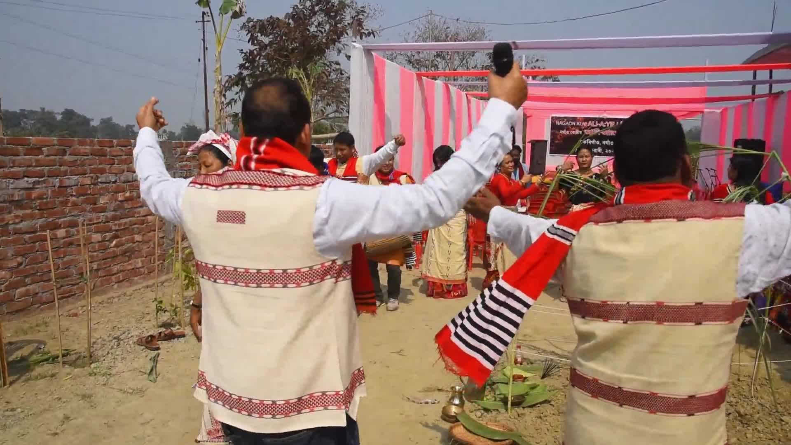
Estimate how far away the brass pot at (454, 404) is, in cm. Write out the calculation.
Edges: (462, 387), (446, 421)
Actual size ≈ 22.9 cm
Size in the image = √((462 - 446)² + (421 - 387)²) = 38 px
Focal length ≈ 570 px
Distance = focal length · actual size / size in the image = 570 · 22.9 / 38 = 343.5 cm
